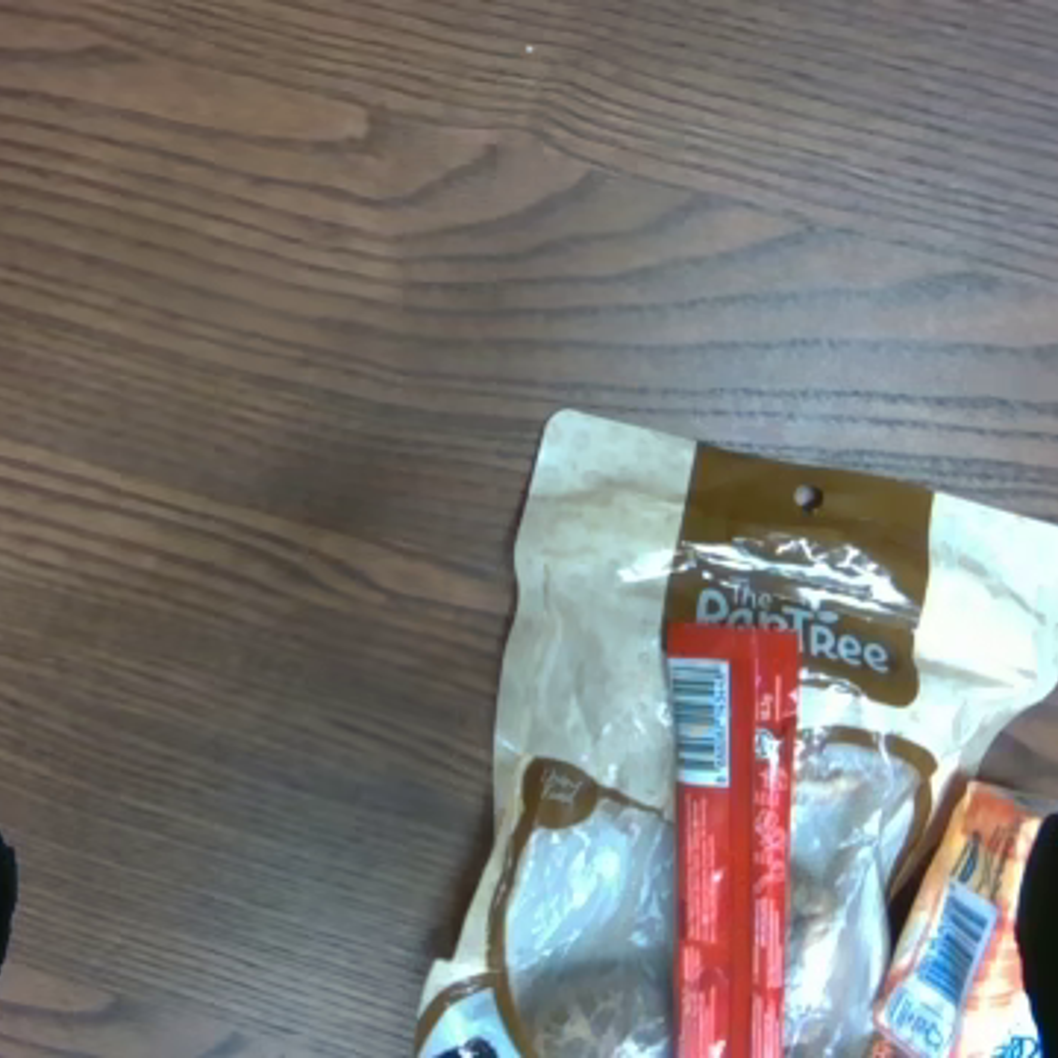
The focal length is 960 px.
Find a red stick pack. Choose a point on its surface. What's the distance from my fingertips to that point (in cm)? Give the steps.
Where the fingertips would meet: pixel (491, 869), depth ≈ 9.5 cm
Red stick pack: pixel (727, 662), depth ≈ 24.6 cm
Forward = object depth - fingertip depth = 24.6 - 9.5 = 15.1 cm
Right of the fingertips ≈ 5.9 cm
Down from the fingertips ≈ 0.0 cm
Straight-line distance = √(forward² + right² + down²) = √(15.1² + 5.9² + 0.0²) = 16.2 cm
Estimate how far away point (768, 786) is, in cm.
24.4
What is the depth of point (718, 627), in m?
0.25
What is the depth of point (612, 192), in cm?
27.4
